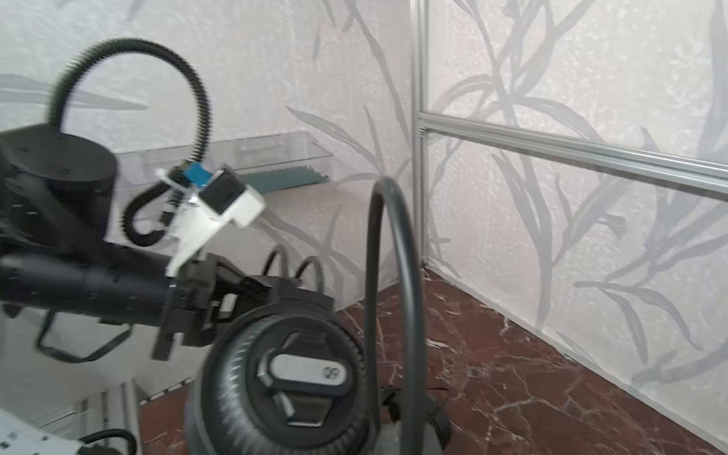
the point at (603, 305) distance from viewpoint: 0.661 meters
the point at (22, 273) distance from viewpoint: 0.290 meters
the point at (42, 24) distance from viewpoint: 0.571 meters
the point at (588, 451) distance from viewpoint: 0.539 meters
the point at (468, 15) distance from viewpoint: 0.754 meters
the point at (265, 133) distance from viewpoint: 0.777 meters
